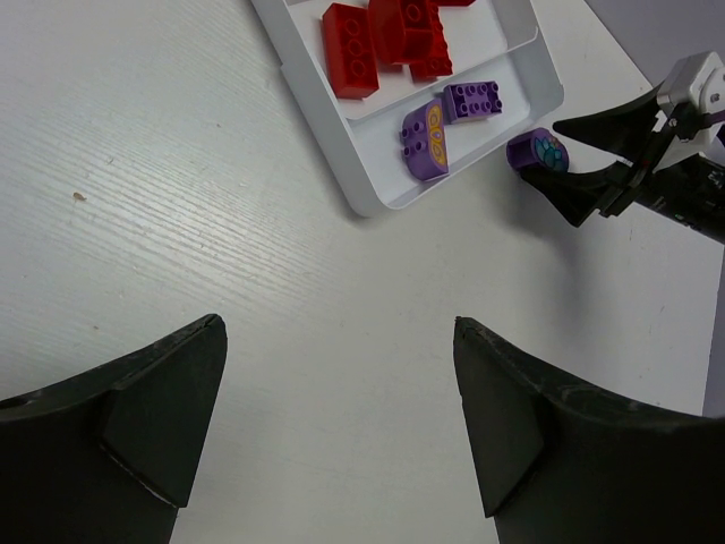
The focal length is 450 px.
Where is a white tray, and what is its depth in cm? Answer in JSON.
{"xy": [494, 40], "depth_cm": 45.4}
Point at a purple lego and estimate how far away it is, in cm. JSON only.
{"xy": [421, 135], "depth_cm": 36.9}
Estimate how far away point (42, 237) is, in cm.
25.6
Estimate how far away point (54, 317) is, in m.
0.258
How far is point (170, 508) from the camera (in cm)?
10.6
